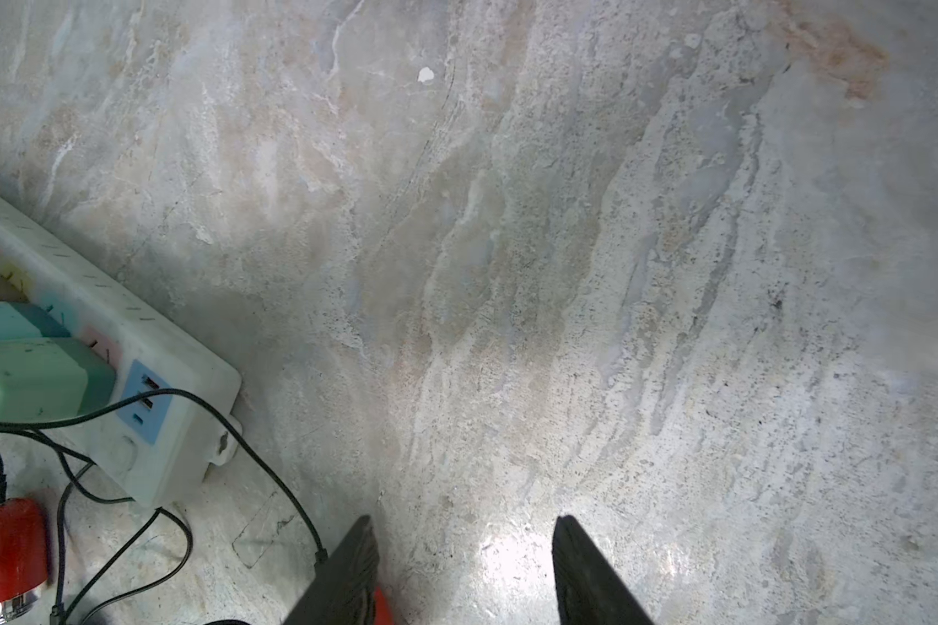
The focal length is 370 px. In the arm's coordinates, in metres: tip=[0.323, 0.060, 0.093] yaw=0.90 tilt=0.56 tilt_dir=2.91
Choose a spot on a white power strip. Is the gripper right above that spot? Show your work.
White power strip: pixel (153, 444)
Spot straight below the gripper: (507, 445)
Gap right in the picture ≈ -0.189 m
Gap up in the picture ≈ -0.007 m
Picture right, in the arm's axes = (cos(yaw), sin(yaw)) = (cos(0.90), sin(0.90)) = (0.622, 0.783)
Picture up, in the arm's axes = (-sin(yaw), cos(yaw)) = (-0.783, 0.622)
Move = gap right * picture right + gap up * picture up = -0.189 * (0.622, 0.783) + (-0.007) * (-0.783, 0.622) = (-0.112, -0.152) m
New position = tip + move = (0.323, 0.060) + (-0.112, -0.152) = (0.211, -0.092) m
Distance to move = sqrt((-0.112)^2 + (-0.152)^2) = 0.189 m
Lined up (within 0.02 m)? 0.189 >= 0.02, so no
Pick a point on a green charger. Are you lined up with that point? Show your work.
Green charger: pixel (39, 380)
Spot straight below the gripper: (507, 445)
Gap right in the picture ≈ -0.220 m
Gap up in the picture ≈ 0.027 m
Picture right, in the arm's axes = (cos(yaw), sin(yaw)) = (cos(0.90), sin(0.90)) = (0.622, 0.783)
Picture up, in the arm's axes = (-sin(yaw), cos(yaw)) = (-0.783, 0.622)
Move = gap right * picture right + gap up * picture up = -0.220 * (0.622, 0.783) + 0.027 * (-0.783, 0.622) = (-0.158, -0.155) m
New position = tip + move = (0.323, 0.060) + (-0.158, -0.155) = (0.165, -0.095) m
Distance to move = sqrt((-0.158)^2 + (-0.155)^2) = 0.221 m
Lined up (within 0.02 m)? 0.221 >= 0.02, so no
